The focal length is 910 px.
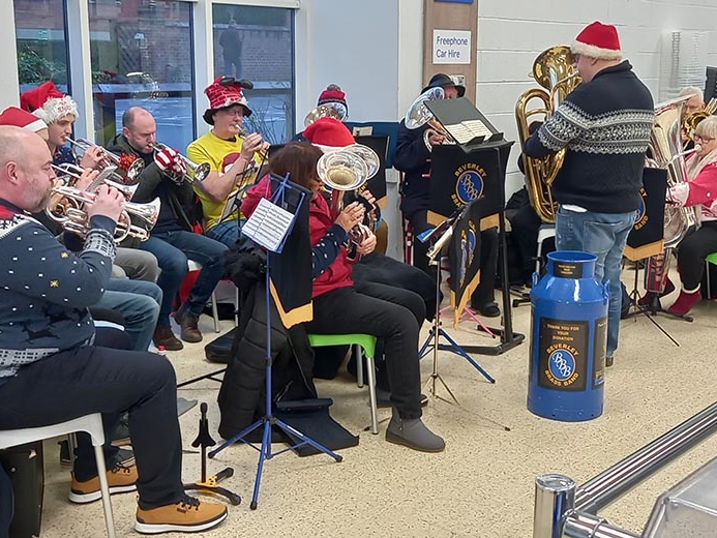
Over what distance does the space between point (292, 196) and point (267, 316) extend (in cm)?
43

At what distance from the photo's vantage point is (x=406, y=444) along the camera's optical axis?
10.6 ft

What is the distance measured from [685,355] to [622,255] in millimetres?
652

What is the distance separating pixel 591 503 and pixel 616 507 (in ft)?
6.07

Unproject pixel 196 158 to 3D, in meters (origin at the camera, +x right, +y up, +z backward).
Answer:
(-0.82, 0.55, -4.55)

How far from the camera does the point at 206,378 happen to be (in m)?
3.63

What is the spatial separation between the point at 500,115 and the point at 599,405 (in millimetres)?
3093

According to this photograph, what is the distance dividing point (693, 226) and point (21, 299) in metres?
3.56

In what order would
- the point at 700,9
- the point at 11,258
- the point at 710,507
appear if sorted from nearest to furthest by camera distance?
the point at 710,507
the point at 11,258
the point at 700,9

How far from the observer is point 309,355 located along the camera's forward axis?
3207 millimetres

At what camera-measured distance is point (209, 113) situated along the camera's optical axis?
4638mm

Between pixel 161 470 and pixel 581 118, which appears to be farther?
pixel 581 118

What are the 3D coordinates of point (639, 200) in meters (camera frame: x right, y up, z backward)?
(1.20, 0.29, -3.87)

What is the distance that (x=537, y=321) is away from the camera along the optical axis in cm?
348

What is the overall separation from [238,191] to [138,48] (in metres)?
1.36

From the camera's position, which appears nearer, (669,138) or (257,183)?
(257,183)

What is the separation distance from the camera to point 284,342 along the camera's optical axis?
10.2 feet

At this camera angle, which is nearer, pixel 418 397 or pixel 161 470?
pixel 161 470

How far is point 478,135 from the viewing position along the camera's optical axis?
4009 millimetres

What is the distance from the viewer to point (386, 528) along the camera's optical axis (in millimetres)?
2649

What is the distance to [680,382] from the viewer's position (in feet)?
12.8

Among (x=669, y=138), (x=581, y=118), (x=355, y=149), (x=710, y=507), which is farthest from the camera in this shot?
(x=669, y=138)

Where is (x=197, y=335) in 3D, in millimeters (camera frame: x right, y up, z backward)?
(-796, -329, -4470)
